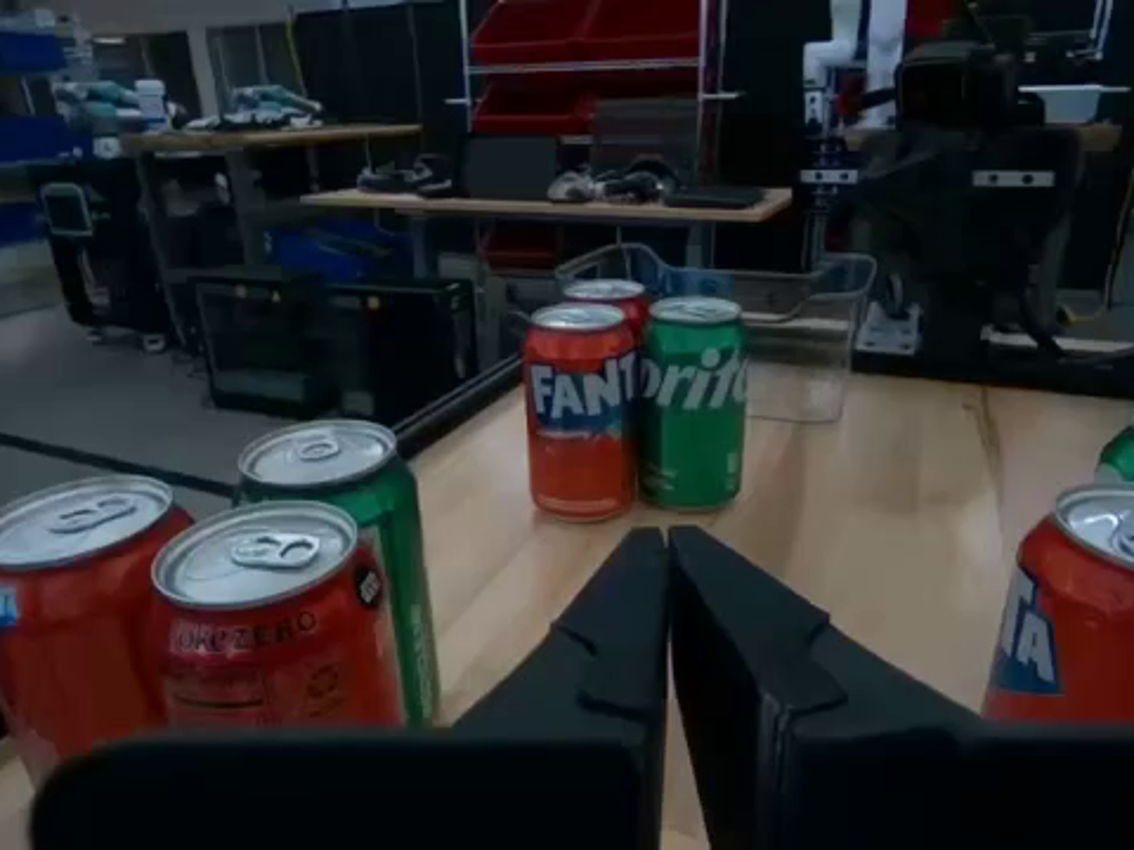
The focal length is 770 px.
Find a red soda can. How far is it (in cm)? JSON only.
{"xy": [579, 345], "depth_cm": 41.6}
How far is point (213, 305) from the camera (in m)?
3.018
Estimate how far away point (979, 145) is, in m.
0.536
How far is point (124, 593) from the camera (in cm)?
21.3
